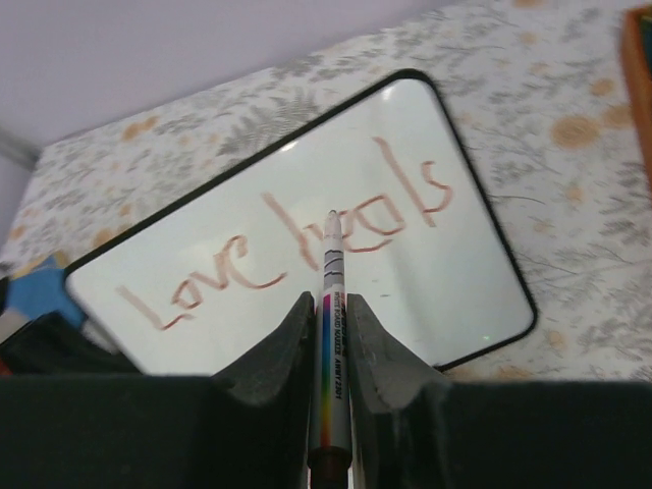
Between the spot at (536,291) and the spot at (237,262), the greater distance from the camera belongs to the spot at (536,291).
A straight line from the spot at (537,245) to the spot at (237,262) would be 0.25 meters long.
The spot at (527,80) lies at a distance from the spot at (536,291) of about 0.23 meters.
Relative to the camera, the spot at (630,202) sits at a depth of 0.36 meters.
